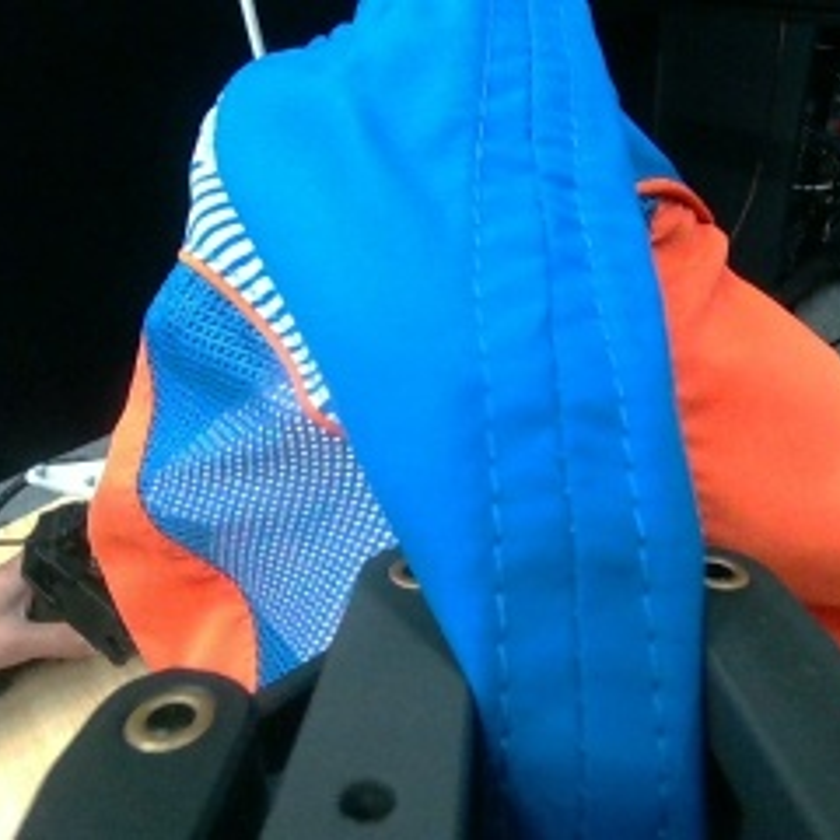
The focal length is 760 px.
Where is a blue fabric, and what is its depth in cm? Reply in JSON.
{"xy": [400, 194], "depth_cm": 8.8}
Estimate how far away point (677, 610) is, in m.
0.068
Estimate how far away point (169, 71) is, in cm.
124.5
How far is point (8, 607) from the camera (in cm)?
47.3
